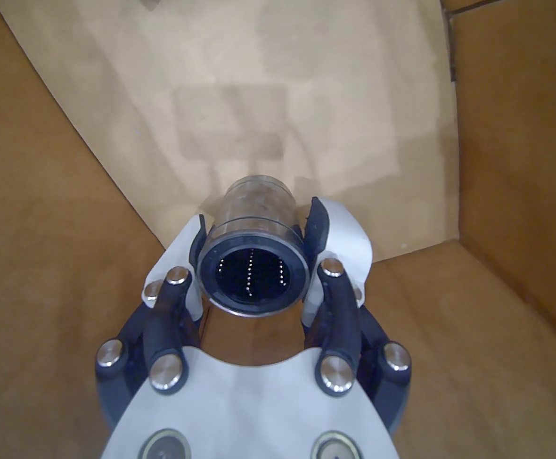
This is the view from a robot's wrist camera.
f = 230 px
(1) Range to the spot at pixel (489,174)?
1. 31 millimeters
2. 16 millimeters
3. 123 millimeters
4. 62 millimeters
Solution: 3. 123 millimeters
(2) Find the real distance, not the image one, between the metal cylinder at (252,240) and the spot at pixel (387,192).
1. 74 millimeters
2. 108 millimeters
Solution: 2. 108 millimeters
(3) quick q: the metal cylinder at (252,240) farther from cam than the spot at pixel (200,136)?
1. Yes
2. No
Solution: 2. No
(4) What distance is there between the spot at pixel (146,335) and the spot at pixel (200,136)?
1. 339 millimeters
2. 108 millimeters
3. 192 millimeters
4. 599 millimeters
Solution: 2. 108 millimeters
(5) Given 50 millimeters, is the spot at pixel (146,335) nearer the camera than that?
1. Yes
2. No
Solution: 2. No
(6) Next, the distance between the spot at pixel (489,174) and the spot at pixel (429,64).
1. 70 millimeters
2. 145 millimeters
Solution: 1. 70 millimeters
(7) distance from camera to the spot at pixel (61,176)?
1. 532 millimeters
2. 242 millimeters
3. 110 millimeters
Solution: 3. 110 millimeters
